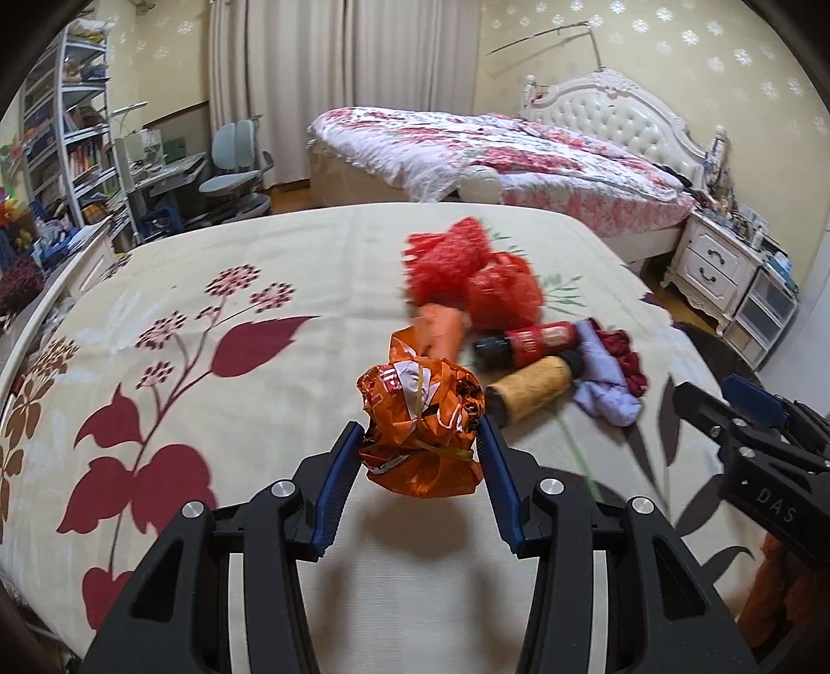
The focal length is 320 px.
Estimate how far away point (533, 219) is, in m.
0.39
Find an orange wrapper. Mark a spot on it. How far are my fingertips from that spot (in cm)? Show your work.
Where the fingertips would meet: pixel (416, 431), depth ≈ 13.1 cm
Orange wrapper: pixel (425, 406), depth ≈ 10.3 cm
Ahead = object depth - fingertip depth = 10.3 - 13.1 = -2.8 cm
Right of the fingertips ≈ 0.3 cm
Down from the fingertips ≈ -1.6 cm
Total distance = √(ahead² + right² + down²) = √((-2.8)² + 0.3² + (-1.6)²) = 3.2 cm
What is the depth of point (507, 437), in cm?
15.9
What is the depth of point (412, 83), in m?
2.16
